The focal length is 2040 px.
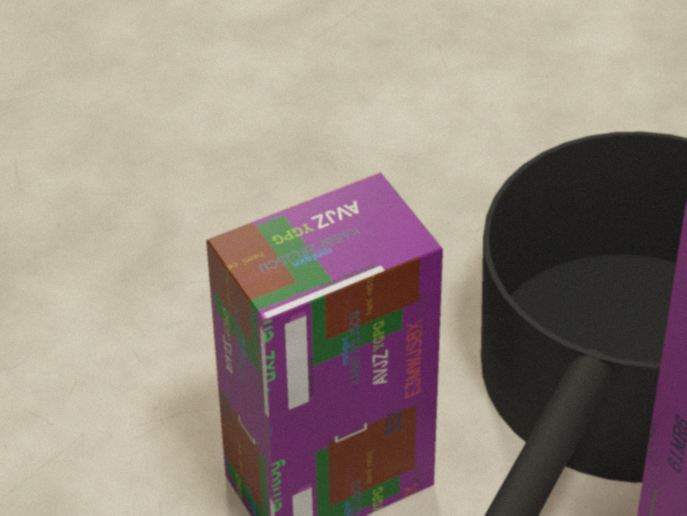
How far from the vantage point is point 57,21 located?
52.40 inches

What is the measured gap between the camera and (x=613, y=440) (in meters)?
1.043

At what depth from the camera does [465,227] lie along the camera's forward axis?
119.7cm

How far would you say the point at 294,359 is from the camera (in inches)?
36.88

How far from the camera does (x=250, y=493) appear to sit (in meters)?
1.037

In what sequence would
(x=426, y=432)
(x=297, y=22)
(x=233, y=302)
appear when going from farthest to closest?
(x=297, y=22)
(x=426, y=432)
(x=233, y=302)

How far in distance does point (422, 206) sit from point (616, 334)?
14.9 cm

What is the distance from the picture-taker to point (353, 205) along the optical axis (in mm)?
957

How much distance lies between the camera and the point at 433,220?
3.942 feet

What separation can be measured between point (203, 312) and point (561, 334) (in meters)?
0.201

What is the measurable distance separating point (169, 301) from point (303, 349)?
0.781 ft

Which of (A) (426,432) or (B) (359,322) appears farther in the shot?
(A) (426,432)

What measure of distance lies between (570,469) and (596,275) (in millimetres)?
138

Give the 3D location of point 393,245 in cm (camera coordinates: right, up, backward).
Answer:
(2.3, 0.6, -93.9)

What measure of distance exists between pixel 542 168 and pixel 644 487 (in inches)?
9.20

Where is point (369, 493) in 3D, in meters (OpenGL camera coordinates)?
(0.013, -0.120, -1.040)

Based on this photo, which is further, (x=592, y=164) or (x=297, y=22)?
(x=297, y=22)

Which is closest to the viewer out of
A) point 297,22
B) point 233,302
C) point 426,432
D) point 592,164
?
point 233,302

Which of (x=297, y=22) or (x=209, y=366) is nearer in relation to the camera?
(x=209, y=366)

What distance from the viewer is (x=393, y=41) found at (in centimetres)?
131.4

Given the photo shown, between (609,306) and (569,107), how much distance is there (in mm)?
172

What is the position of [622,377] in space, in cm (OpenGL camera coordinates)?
(13.7, -5.9, -100.6)

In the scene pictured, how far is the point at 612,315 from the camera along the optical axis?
3.750 ft
